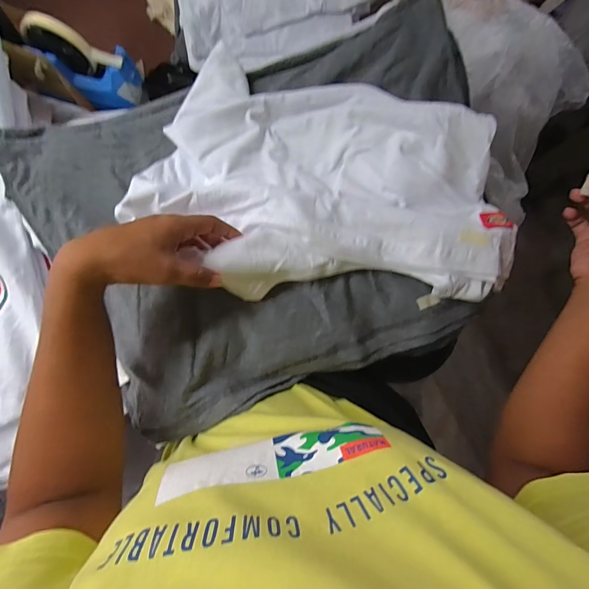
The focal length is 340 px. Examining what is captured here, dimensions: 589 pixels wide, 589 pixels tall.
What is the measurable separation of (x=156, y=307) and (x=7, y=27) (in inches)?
16.81

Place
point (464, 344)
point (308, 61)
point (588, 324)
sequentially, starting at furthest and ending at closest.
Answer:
point (464, 344) → point (308, 61) → point (588, 324)

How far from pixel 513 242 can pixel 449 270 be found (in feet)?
0.258

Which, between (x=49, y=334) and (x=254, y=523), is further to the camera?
(x=49, y=334)

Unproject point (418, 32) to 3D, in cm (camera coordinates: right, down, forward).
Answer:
(14.5, -30.8, 39.8)

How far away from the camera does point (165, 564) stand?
0.168m

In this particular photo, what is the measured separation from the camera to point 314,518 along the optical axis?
19.2 centimetres

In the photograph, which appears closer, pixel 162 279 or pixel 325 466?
pixel 325 466

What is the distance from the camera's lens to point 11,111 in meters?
0.401

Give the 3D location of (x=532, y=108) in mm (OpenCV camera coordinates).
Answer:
(460, -359, 654)

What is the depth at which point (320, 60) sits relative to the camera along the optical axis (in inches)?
16.11

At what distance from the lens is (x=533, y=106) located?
0.654 metres

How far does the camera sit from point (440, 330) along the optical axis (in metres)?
0.395

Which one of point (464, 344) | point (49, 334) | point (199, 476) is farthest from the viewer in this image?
point (464, 344)

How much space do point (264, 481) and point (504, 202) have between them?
0.603 m

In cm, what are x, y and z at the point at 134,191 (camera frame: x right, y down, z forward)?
(-17.5, -11.2, 37.0)

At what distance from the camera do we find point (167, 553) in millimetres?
172

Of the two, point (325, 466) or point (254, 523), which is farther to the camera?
point (325, 466)

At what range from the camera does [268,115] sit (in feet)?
1.297

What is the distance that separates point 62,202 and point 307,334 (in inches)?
11.58

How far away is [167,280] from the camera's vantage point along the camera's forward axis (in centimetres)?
27.9

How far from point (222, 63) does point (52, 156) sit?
213mm

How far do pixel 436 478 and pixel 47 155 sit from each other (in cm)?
47.0
